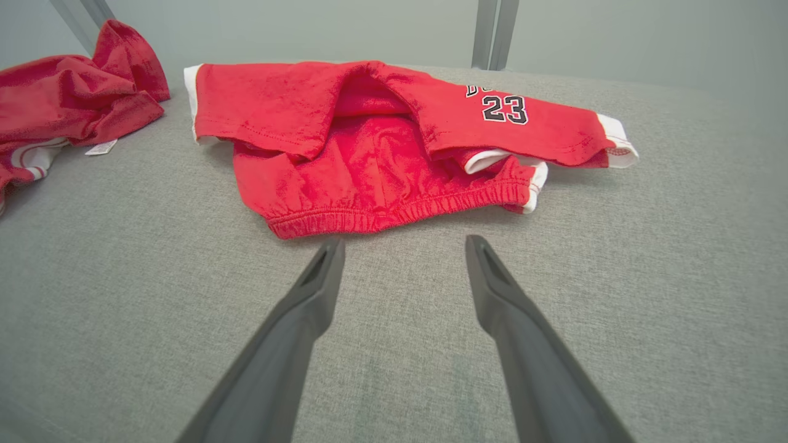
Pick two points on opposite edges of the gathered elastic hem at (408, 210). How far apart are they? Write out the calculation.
Real size ~ 17.4 cm
Edges: (273, 231), (529, 192)
Apparent size = sqrt((529 - 273)**2 + (231 - 192)**2) = 259 px
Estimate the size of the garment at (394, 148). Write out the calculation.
Real size ~ 31.2 cm
Edges: (234, 151), (630, 144)
Apparent size = sqrt((630 - 234)**2 + (151 - 144)**2) = 396 px
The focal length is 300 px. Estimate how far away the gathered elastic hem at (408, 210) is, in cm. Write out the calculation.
Depth = focal length * real size / apparent size = 300 * 17.4 / 259 = 20.2 cm
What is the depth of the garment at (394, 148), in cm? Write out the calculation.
Depth = focal length * real size / apparent size = 300 * 31.2 / 396 = 23.6 cm
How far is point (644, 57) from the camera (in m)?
0.57
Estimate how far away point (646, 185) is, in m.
0.24
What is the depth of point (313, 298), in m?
0.08
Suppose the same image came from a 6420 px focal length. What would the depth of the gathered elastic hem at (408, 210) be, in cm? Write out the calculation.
Depth = focal length * real size / apparent size = 6420 * 17.4 / 259 = 431.3 cm
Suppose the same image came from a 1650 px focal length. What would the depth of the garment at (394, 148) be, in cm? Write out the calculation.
Depth = focal length * real size / apparent size = 1650 * 31.2 / 396 = 130.0 cm
